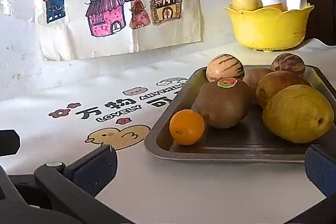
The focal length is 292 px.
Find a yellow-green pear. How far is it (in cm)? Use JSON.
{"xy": [298, 114], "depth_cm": 23.9}
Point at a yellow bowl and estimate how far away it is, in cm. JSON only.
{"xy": [270, 28], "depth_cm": 60.4}
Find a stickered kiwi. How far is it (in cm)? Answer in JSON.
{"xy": [223, 105], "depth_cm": 28.3}
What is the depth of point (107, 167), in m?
0.108
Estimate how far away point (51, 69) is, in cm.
46.7
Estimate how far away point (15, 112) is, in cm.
36.2
